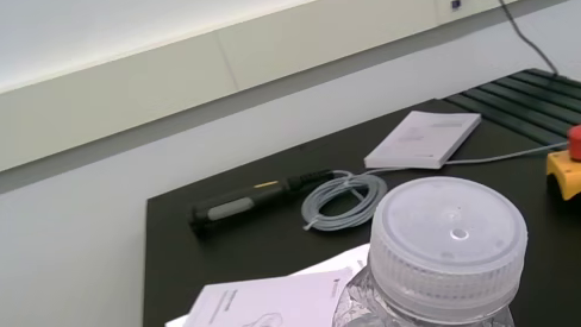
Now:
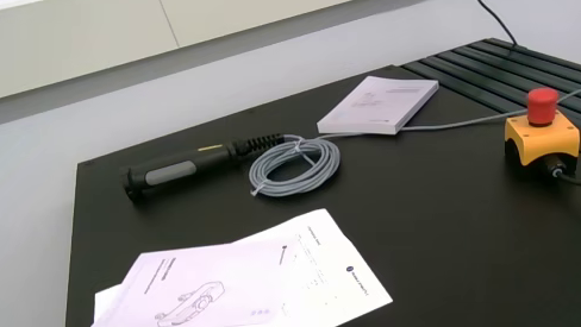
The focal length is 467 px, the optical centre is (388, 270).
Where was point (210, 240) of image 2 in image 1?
[267, 273]
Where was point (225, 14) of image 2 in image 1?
[280, 59]
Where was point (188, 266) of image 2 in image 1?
[249, 298]
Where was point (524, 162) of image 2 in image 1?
[566, 197]
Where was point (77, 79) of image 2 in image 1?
[149, 123]
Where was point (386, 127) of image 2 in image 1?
[430, 162]
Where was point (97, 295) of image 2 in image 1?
[167, 325]
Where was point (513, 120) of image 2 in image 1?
[555, 155]
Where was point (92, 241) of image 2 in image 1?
[161, 273]
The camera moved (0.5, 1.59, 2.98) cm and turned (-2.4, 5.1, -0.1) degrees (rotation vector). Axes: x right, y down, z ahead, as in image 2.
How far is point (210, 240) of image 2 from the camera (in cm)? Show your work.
In image 1: (267, 273)
Lens distortion: small
Corrected for the turn = (267, 273) rotated by (2.4, -5.1, 0.1) degrees = (221, 253)
Parallax in y = 253 − 240 = 13 px
Pixels from centre = 253 − 270 = -17 px
Depth = (focal length × move down − pixels from centre × move ahead) / parallax = (467 × 1.59 − (-17) × 2.98) / 13 = (742.53 − (-50.66)) / 13 = 793.19 / 13 = 61.0 cm
